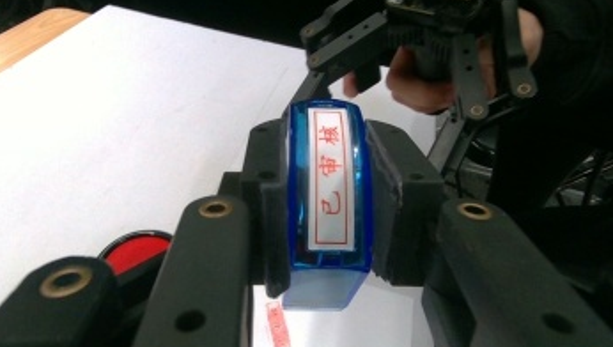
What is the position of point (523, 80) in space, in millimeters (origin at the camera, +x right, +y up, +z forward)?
(106, 45, 191)

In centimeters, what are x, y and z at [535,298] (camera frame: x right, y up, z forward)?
(3.4, -1.9, 5.7)

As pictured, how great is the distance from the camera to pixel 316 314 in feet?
0.895

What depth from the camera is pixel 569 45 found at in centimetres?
26.8

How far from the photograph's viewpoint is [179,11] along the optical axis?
115.9 cm

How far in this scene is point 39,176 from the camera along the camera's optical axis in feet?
1.094

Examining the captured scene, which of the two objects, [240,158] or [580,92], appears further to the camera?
[240,158]

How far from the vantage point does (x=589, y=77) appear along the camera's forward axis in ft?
0.932

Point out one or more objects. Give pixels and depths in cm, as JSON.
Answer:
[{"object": "blue stamp", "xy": [326, 200], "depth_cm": 9.6}]

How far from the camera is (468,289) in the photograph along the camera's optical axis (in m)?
0.067

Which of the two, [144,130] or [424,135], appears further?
[424,135]

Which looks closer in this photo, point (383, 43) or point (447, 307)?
point (447, 307)

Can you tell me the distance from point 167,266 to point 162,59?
48.9 cm

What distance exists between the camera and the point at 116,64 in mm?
473

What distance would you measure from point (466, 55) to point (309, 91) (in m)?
0.082

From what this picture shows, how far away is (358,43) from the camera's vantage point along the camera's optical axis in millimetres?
212

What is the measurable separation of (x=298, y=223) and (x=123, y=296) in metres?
0.042

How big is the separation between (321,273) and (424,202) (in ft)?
0.105
